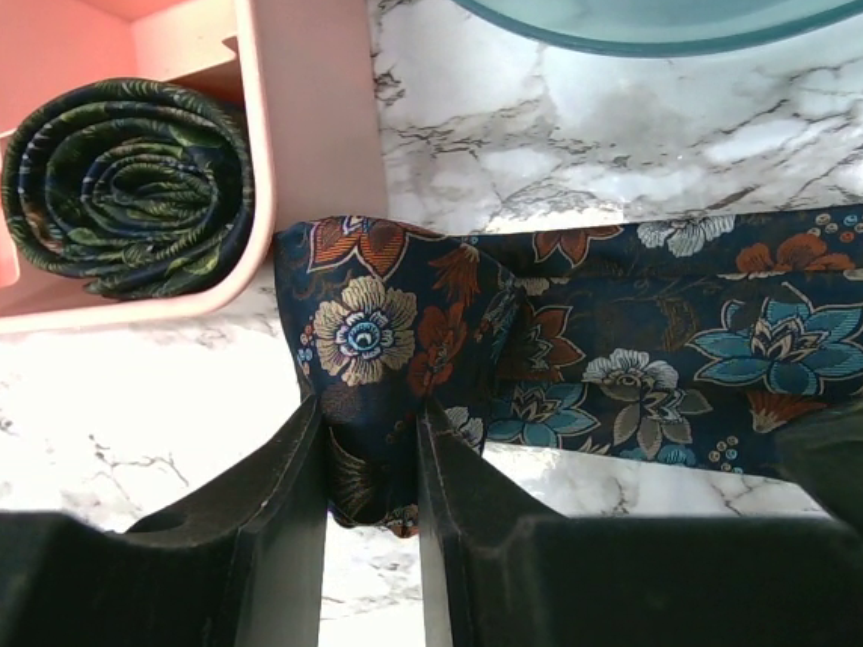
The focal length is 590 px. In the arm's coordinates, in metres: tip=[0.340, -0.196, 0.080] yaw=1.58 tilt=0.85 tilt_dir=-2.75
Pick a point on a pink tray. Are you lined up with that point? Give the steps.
Pink tray: at (275, 39)
Where the gripper would land, going straight down: (454, 372)
Error right in the image ~ -0.019 m
Error up in the image ~ 0.089 m
Image right, in the arm's axes = (cos(yaw), sin(yaw)) = (cos(1.58), sin(1.58)) = (-0.009, 1.000)
Image up, in the arm's axes = (-sin(yaw), cos(yaw)) = (-1.000, -0.009)
Move = error right * image right + error up * image up = -0.019 * (-0.009, 1.000) + 0.089 * (-1.000, -0.009) = (-0.089, -0.020) m
Target = tip + move = (0.340, -0.196) + (-0.089, -0.020) = (0.251, -0.216) m
Distance to move = sqrt((-0.089)**2 + (-0.020)**2) = 0.091 m
Lined up (within 0.02 m)? 0.091 >= 0.02, so no
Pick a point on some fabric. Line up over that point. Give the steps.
Fabric: at (127, 175)
Where the gripper would land, going straight down: (454, 372)
Error right in the image ~ -0.096 m
Error up in the image ~ 0.067 m
Image right, in the arm's axes = (cos(yaw), sin(yaw)) = (cos(1.58), sin(1.58)) = (-0.009, 1.000)
Image up, in the arm's axes = (-sin(yaw), cos(yaw)) = (-1.000, -0.009)
Move = error right * image right + error up * image up = -0.096 * (-0.009, 1.000) + 0.067 * (-1.000, -0.009) = (-0.066, -0.097) m
Target = tip + move = (0.340, -0.196) + (-0.066, -0.097) = (0.274, -0.293) m
Distance to move = sqrt((-0.066)**2 + (-0.097)**2) = 0.117 m
Lined up before the move (within 0.02 m)? 0.117 >= 0.02, so no
